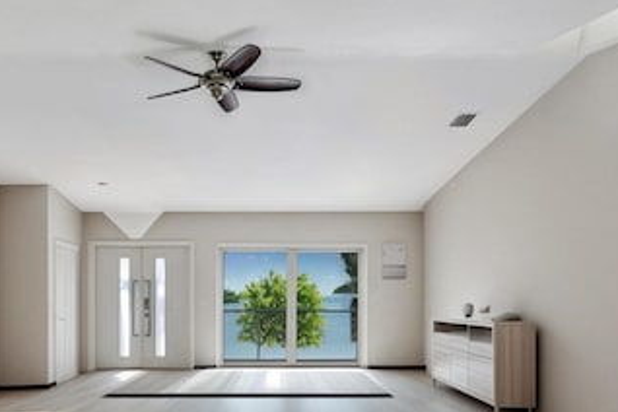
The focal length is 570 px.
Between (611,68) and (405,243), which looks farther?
(405,243)

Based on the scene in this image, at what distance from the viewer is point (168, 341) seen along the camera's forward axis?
8.45 metres

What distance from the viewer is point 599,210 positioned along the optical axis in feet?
15.4

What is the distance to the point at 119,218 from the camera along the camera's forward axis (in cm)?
846

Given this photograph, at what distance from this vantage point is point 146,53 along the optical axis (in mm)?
4265

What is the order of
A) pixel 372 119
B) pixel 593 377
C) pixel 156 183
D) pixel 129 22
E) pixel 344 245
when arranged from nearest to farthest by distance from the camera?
pixel 129 22 → pixel 593 377 → pixel 372 119 → pixel 156 183 → pixel 344 245

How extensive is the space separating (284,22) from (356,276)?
234 inches

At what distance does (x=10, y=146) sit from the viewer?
5904 mm

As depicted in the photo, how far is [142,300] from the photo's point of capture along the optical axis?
27.8 feet

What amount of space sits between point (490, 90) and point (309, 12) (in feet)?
7.67

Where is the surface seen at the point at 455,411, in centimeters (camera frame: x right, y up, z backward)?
(145, -206, -571)

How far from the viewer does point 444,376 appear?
6.79 metres

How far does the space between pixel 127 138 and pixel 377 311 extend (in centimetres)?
473

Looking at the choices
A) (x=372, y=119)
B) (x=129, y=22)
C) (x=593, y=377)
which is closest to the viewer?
(x=129, y=22)

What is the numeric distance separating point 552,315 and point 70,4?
4.55m

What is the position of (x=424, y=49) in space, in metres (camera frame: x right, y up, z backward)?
(0.80, 1.09, -4.45)

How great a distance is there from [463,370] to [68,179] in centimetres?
513

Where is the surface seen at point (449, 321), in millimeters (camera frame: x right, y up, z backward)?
(1577, -1341, -6648)

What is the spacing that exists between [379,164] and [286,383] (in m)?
2.95

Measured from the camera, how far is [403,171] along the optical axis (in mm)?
7380

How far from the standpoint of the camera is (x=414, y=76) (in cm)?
514

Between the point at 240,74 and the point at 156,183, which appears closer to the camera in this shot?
the point at 240,74
